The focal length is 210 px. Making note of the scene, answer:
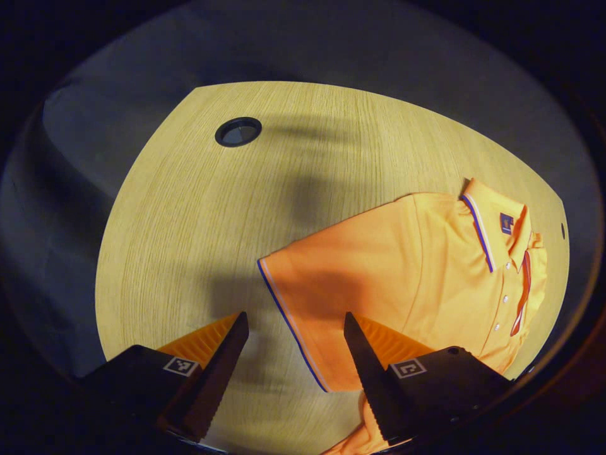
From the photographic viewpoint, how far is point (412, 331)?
0.134 meters

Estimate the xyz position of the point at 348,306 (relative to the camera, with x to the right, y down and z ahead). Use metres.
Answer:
(0.036, 0.070, 0.144)

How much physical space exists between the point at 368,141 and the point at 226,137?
16.0cm

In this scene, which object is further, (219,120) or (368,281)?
(219,120)

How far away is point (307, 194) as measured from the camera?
0.175 meters

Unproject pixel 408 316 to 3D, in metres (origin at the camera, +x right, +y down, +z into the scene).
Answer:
(0.090, 0.085, 0.138)

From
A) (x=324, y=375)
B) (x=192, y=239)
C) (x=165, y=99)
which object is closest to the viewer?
(x=324, y=375)

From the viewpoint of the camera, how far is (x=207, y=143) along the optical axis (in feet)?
0.626

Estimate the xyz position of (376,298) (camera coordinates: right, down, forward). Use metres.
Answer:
(0.060, 0.065, 0.146)

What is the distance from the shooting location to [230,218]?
0.535 ft

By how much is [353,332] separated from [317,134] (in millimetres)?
213

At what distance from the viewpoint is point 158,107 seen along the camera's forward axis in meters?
0.209

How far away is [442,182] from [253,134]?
0.725 feet

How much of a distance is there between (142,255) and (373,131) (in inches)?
11.50

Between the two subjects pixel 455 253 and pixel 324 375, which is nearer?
pixel 324 375

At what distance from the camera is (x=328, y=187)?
0.177 m

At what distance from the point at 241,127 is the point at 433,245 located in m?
0.251

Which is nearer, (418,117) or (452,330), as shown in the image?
(452,330)

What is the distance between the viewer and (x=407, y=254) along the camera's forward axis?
0.512 ft

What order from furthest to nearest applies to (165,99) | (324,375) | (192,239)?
(165,99), (192,239), (324,375)

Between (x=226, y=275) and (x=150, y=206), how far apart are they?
0.398 ft

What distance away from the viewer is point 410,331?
0.440 feet

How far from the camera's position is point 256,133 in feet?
0.642
